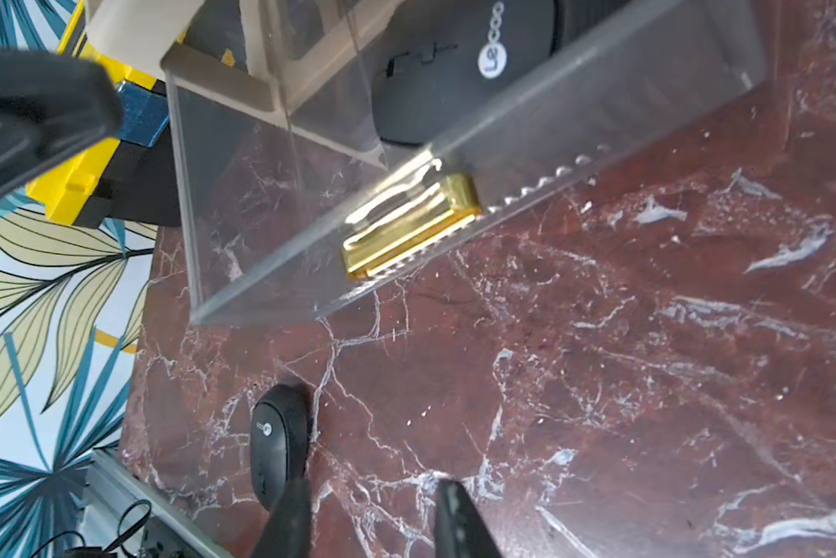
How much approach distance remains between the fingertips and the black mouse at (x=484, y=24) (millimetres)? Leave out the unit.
101
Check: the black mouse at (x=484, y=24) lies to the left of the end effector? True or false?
False
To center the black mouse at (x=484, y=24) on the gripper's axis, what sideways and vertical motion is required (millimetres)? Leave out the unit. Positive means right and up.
[34, 66]
